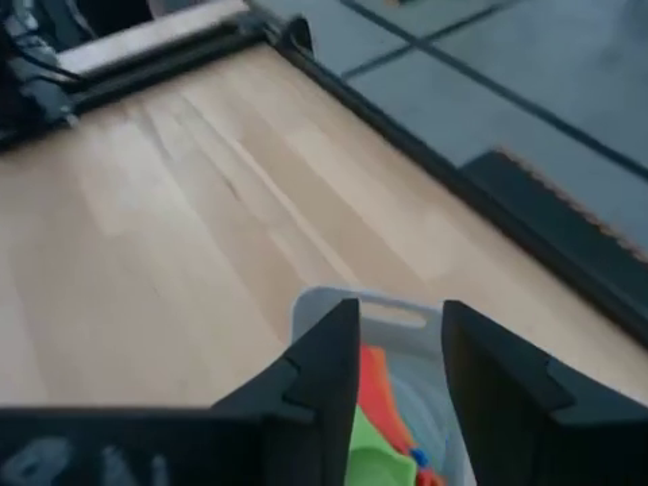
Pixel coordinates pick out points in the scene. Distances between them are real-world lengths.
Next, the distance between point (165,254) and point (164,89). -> 0.310 m
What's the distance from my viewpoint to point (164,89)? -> 0.663 m
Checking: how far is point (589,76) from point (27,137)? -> 2.270 m
